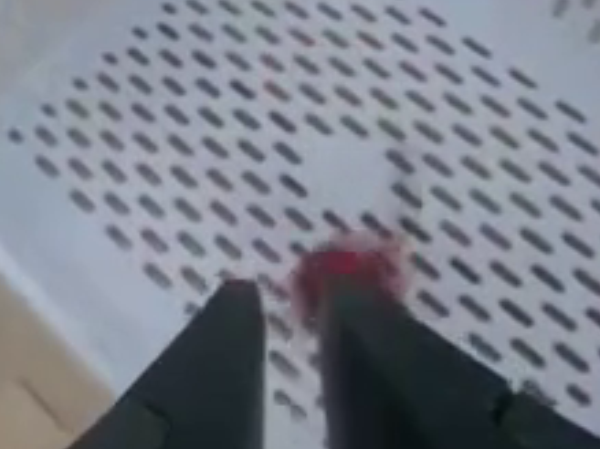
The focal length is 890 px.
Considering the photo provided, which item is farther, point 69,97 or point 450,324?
point 69,97

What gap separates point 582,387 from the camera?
0.198 metres

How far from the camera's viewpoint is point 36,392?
20.4 centimetres

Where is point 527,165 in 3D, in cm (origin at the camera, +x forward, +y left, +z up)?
(22.0, -5.4, 1.4)

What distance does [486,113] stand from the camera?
226mm

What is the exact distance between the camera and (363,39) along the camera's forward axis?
23.6 cm

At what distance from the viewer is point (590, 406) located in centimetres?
19.6

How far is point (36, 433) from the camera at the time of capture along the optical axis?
200mm

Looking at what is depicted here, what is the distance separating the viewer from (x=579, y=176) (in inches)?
8.60

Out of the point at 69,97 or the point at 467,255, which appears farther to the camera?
the point at 69,97

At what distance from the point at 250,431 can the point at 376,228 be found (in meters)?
0.142

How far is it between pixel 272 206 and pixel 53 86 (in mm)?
70

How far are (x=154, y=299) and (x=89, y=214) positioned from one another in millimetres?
28

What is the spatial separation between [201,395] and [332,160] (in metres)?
0.151

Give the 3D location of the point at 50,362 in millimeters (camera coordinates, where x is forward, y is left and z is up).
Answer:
(207, 59, -32)

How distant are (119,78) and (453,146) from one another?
0.290 ft

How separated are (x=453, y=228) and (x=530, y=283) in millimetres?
21

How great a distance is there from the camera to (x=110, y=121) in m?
0.228

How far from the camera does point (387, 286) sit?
209 millimetres

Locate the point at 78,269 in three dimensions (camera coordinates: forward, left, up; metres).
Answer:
(0.213, 0.054, -0.011)
